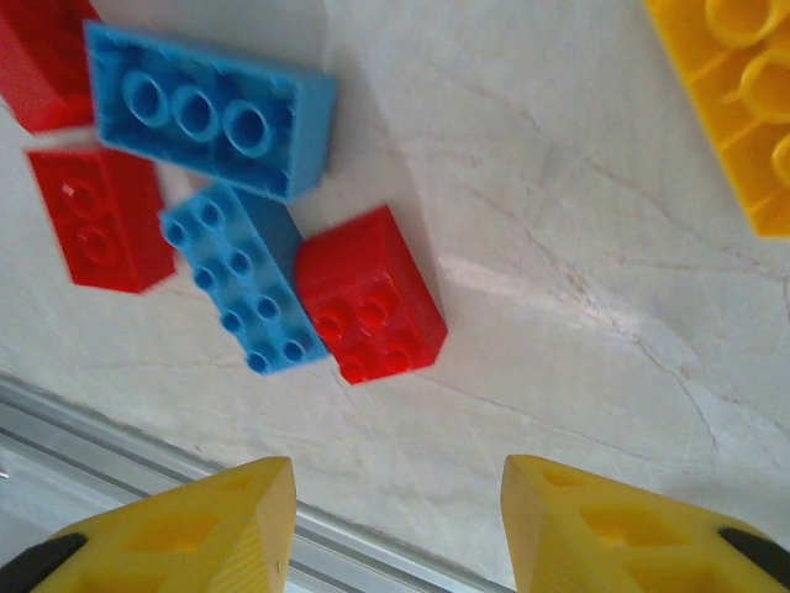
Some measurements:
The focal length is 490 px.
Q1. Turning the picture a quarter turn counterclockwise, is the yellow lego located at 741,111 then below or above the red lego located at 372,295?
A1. Above.

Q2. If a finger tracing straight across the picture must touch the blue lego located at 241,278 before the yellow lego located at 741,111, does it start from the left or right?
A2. Left.

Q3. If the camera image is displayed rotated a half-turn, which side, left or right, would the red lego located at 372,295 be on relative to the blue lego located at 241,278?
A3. Left.

